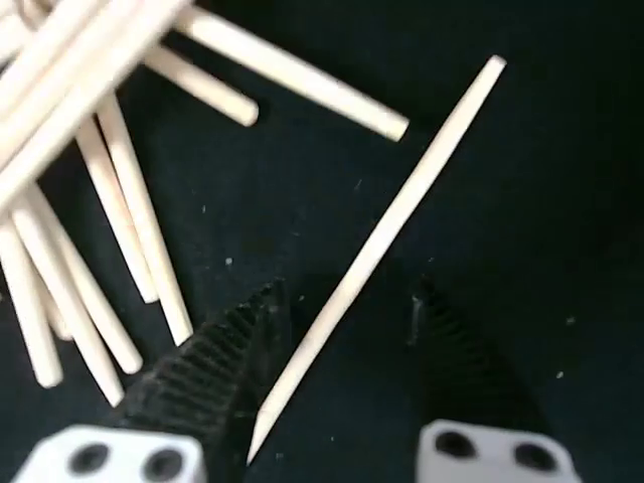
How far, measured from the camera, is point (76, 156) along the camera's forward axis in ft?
0.379

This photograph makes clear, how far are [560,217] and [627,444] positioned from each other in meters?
0.076

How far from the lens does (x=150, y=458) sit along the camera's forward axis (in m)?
0.073

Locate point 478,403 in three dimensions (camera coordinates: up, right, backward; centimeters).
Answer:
(-3.1, 3.0, -8.5)

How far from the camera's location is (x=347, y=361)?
0.131 meters

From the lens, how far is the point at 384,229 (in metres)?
0.120

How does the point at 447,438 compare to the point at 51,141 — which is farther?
the point at 51,141

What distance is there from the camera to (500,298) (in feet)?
0.412

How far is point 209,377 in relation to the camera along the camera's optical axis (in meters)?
0.094

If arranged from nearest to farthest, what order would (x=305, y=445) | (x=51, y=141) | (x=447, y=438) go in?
1. (x=447, y=438)
2. (x=51, y=141)
3. (x=305, y=445)

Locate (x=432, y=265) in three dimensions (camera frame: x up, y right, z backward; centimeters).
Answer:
(-0.8, 3.1, -12.3)

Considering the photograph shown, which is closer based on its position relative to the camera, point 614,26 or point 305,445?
point 614,26

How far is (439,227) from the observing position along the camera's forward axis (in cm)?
12.1

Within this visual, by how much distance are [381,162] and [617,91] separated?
0.195 feet

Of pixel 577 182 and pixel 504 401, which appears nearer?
pixel 504 401

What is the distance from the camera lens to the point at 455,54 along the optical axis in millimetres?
110

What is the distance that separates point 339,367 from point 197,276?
0.048 metres

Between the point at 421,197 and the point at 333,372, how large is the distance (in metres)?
0.056

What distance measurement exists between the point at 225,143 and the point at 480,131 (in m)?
0.064

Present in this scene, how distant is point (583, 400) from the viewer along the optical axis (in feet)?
0.438

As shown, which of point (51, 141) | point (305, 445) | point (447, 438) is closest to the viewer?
point (447, 438)

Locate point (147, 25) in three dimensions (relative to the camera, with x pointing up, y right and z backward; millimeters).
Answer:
(45, -37, -100)

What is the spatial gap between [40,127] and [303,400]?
3.91 inches
